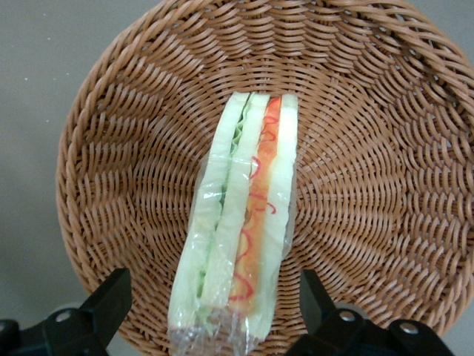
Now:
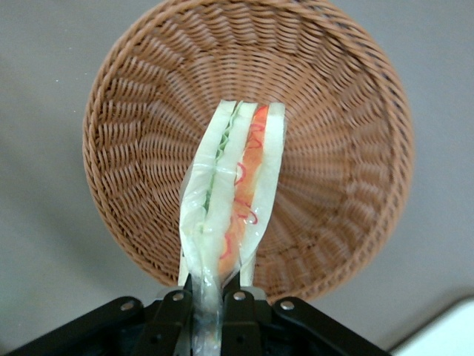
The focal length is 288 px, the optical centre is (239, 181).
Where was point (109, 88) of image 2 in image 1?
[104, 96]
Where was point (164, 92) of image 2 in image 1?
[173, 107]
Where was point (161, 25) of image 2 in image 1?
[185, 19]
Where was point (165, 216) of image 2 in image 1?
[160, 265]
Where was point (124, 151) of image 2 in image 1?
[113, 180]
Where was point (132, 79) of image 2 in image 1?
[135, 87]
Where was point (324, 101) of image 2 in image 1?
[377, 135]
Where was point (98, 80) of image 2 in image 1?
[89, 84]
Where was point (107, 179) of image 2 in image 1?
[88, 218]
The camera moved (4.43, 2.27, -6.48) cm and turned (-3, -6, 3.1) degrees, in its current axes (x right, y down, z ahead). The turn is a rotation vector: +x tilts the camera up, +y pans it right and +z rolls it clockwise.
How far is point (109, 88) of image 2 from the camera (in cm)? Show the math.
In image 1: (104, 96)
Lens distortion: small
Corrected for the turn = (104, 96) rotated by (3, 6, -3.1) degrees = (133, 90)
Disparity in x = 133 − 109 = 24 px
Pixels from centre = 133 − 239 = -106 px
Depth = (focal length × move right − pixels from centre × move ahead) ÷ disparity = (288 × 4.43 − (-106) × (-6.48)) ÷ 24 = (1275.84 − 686.88) ÷ 24 = 588.96 ÷ 24 = 24.5 cm
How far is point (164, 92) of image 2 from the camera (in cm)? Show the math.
In image 1: (173, 107)
Lens distortion: small
Corrected for the turn = (173, 107) rotated by (3, 6, -3.1) degrees = (199, 95)
Disparity in x = 199 − 164 = 35 px
Pixels from centre = 199 − 239 = -40 px
Depth = (focal length × move right − pixels from centre × move ahead) ÷ disparity = (288 × 4.43 − (-40) × (-6.48)) ÷ 35 = (1275.84 − 259.2) ÷ 35 = 1016.64 ÷ 35 = 29.0 cm
